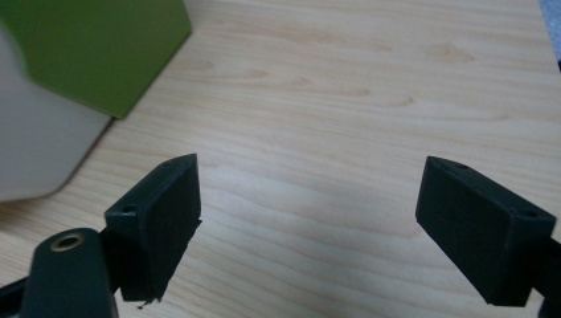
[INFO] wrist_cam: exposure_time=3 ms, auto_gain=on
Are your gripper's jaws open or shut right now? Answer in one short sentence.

My gripper's jaws are open.

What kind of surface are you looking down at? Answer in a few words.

A light wood-grain surface

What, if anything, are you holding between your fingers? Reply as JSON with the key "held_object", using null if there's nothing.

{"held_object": null}

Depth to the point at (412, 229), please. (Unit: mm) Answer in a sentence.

I'd estimate 162 mm.

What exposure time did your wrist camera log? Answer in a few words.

3 ms

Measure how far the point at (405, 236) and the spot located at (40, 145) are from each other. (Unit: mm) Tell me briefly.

Around 215 mm, point to point.

